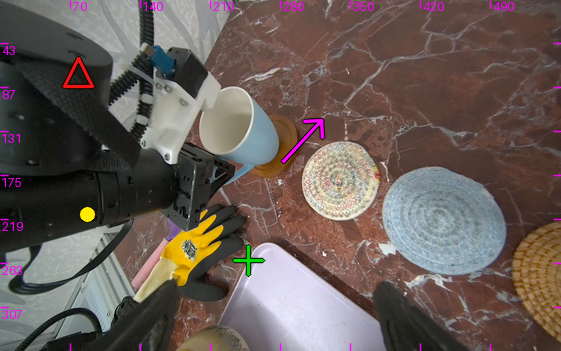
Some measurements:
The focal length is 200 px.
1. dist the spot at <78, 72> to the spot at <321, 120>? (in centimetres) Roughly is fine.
approx. 29cm
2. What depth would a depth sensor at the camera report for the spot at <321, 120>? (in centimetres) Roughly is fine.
approx. 33cm
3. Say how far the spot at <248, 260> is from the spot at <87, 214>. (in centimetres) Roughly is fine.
approx. 23cm
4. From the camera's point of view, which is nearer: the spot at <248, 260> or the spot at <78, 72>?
the spot at <78, 72>
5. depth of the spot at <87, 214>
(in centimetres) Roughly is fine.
approx. 13cm
